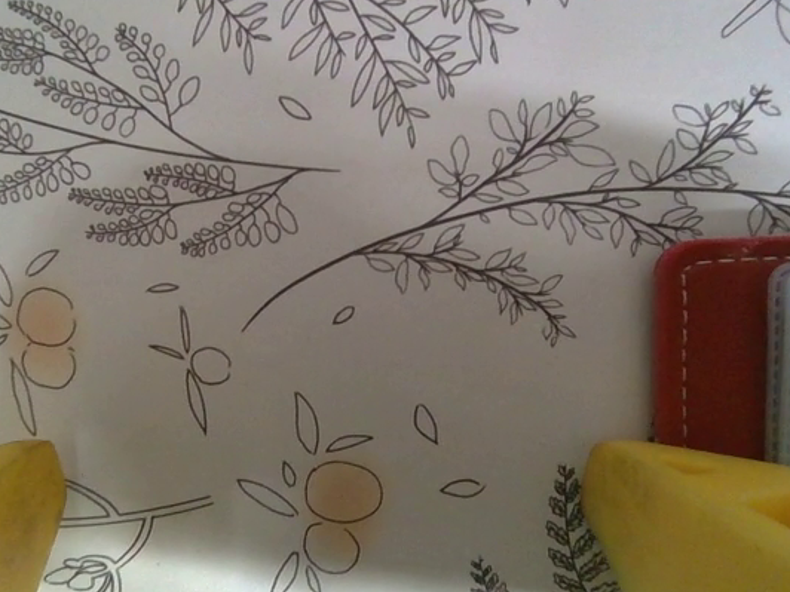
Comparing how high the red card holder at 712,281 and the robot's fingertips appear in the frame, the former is higher.
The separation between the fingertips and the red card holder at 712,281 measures 0.063 m.
